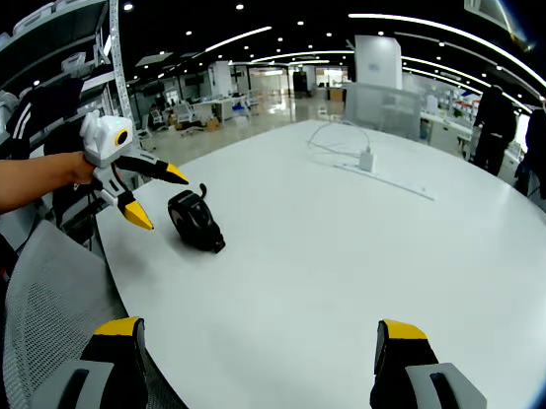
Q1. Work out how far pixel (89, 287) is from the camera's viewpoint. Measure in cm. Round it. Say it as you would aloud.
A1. Twenty-one centimetres.

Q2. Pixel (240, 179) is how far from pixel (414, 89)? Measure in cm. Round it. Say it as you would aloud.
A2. Six hundred forty-seven centimetres.

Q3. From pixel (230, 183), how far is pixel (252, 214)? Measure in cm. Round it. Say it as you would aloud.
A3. Fifteen centimetres.

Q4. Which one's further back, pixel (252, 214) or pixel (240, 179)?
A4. Pixel (240, 179).

